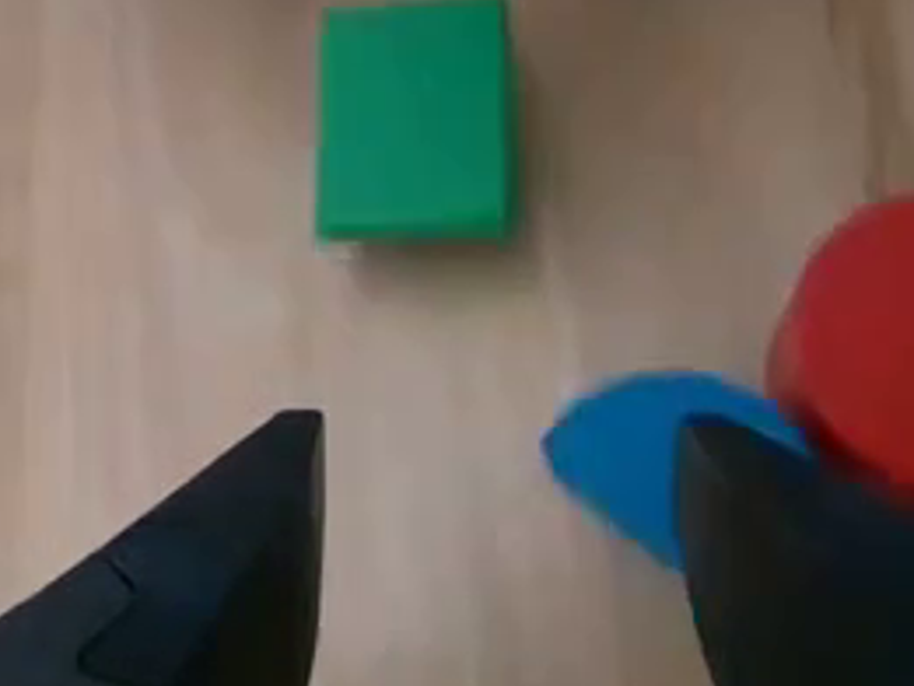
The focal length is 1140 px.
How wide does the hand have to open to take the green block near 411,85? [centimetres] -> 2.9 cm
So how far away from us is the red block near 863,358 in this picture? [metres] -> 0.139 m
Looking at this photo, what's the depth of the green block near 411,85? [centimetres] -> 17.2 cm
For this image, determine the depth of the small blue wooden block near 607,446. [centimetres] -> 14.2 cm
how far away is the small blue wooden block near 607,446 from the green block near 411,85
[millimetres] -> 63 mm
